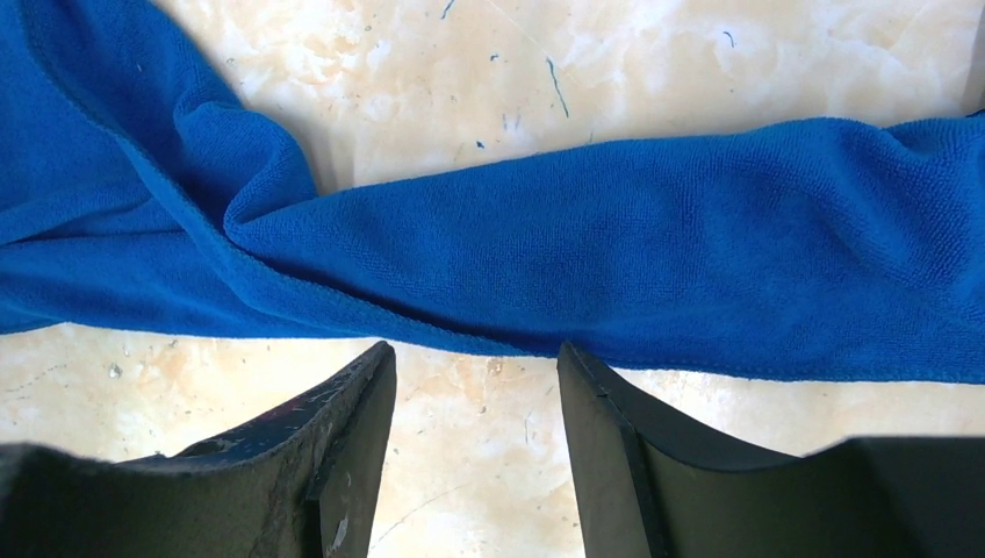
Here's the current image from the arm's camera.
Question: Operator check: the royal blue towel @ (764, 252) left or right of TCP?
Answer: right

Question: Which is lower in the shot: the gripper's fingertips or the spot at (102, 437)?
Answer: the spot at (102, 437)

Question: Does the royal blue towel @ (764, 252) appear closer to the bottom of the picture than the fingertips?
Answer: no

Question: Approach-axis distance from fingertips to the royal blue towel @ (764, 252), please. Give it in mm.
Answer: approx. 44 mm

